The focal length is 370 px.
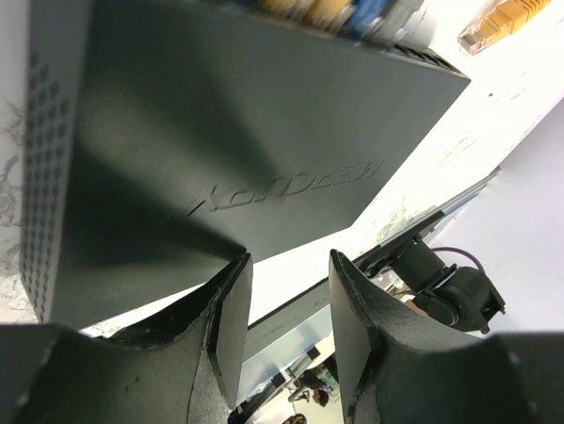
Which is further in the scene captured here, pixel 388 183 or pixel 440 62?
pixel 388 183

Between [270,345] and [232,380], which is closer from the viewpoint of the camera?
[232,380]

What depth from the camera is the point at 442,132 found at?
0.28 metres

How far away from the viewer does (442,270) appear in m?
0.52

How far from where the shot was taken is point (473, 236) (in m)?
0.79

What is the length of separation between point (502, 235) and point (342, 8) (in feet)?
2.59

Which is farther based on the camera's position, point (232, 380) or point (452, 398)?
point (232, 380)

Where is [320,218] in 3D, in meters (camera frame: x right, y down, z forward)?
(0.018, 0.003, 0.170)

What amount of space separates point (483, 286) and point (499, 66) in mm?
324

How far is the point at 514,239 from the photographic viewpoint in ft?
2.38

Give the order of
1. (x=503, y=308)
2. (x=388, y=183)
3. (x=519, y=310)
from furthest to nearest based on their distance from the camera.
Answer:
(x=519, y=310) > (x=503, y=308) > (x=388, y=183)

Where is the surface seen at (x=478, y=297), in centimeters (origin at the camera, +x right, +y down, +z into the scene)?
(25.5, 11.0, 46.8)

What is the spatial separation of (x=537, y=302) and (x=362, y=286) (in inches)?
32.32

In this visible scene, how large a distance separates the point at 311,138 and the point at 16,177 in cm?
7.8

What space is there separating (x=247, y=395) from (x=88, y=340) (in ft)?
2.71

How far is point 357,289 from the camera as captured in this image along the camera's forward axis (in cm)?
10.0

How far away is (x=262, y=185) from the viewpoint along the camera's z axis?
4.49 inches

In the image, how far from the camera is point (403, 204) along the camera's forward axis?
38.4 centimetres

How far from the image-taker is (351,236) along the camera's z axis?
1.126ft

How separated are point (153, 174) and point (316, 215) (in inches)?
3.74

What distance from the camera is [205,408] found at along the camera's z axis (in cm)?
7.5

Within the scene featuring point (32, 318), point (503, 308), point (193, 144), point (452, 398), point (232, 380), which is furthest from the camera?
point (503, 308)

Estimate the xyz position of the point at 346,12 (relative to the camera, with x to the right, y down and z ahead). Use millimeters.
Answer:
(16, -51, 93)
